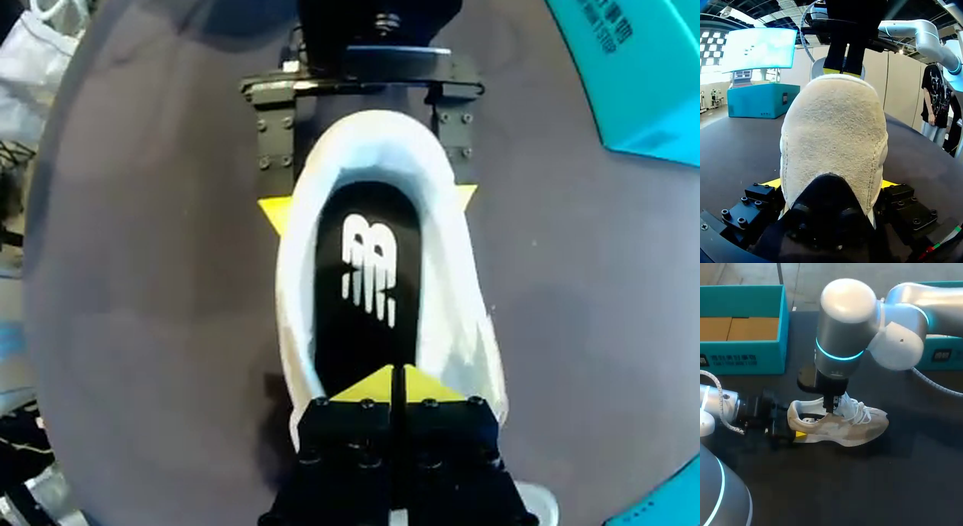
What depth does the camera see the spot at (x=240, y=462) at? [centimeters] 20.6
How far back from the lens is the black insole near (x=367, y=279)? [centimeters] 17.4
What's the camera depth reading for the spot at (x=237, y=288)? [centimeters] 21.7
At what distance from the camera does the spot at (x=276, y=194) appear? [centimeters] 16.1
